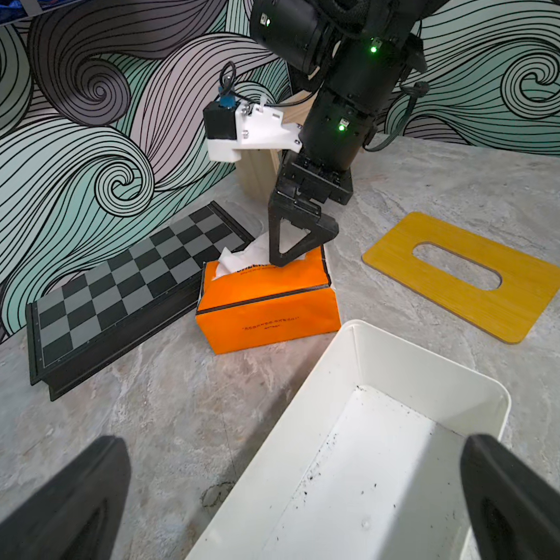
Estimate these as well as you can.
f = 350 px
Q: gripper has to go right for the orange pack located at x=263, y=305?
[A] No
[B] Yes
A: A
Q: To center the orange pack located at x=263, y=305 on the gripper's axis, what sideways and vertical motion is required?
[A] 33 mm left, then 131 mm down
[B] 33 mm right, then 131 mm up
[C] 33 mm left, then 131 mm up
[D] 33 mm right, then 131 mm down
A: A
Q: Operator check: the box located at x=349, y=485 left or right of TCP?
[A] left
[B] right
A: B
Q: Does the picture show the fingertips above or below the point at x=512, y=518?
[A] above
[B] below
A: A
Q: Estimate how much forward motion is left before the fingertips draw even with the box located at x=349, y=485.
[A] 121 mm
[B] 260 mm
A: A
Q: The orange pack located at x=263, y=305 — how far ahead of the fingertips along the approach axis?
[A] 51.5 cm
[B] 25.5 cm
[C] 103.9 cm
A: B
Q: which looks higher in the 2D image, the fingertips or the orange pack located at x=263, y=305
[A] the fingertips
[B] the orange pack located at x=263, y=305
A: B
